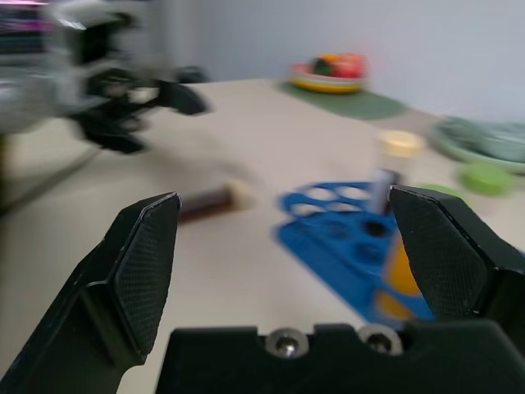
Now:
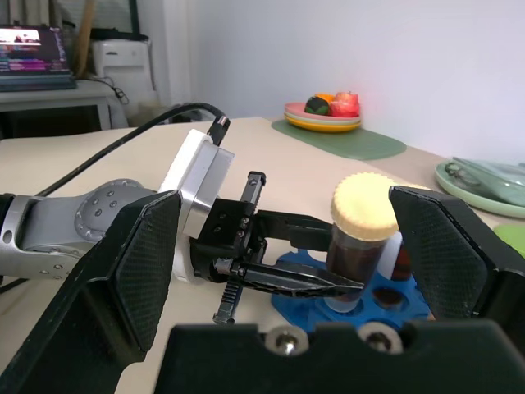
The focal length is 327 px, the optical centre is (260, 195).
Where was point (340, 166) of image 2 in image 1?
[340, 126]
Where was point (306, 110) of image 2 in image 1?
[309, 71]
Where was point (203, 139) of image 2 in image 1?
moved
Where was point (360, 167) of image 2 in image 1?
[359, 127]
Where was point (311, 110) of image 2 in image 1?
[313, 71]
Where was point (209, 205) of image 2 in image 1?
moved
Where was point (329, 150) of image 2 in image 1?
[330, 111]
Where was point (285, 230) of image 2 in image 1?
moved
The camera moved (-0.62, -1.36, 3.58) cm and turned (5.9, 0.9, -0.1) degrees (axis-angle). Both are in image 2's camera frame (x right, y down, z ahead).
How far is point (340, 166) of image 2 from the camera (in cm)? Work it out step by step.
Match in image 1: (340, 126)
Lens distortion: small
With the camera's turn undone = (340, 126) rotated by (-5.9, -0.9, 0.1) degrees = (333, 161)
Disparity in x = 333 - 340 = -7 px, too small to triangulate
Depth by eye ≈ 61.1 cm
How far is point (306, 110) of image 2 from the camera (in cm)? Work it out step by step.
Match in image 1: (309, 71)
Lens distortion: small
With the camera's turn undone = (309, 71) rotated by (-5.9, -0.9, 0.1) degrees = (302, 108)
Disparity in x = 302 - 306 = -4 px, too small to triangulate
Depth by eye ≈ 82.3 cm
